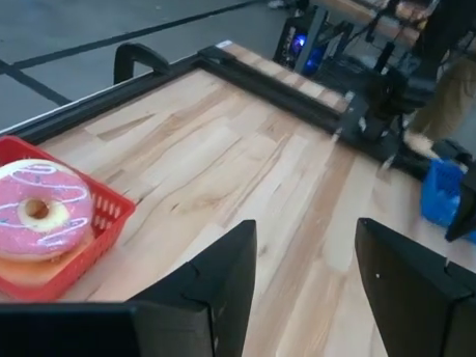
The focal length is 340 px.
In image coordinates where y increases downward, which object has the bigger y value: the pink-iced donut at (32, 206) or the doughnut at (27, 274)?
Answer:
the doughnut
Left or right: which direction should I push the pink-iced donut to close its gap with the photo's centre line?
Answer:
right
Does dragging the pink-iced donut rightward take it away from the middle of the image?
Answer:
no
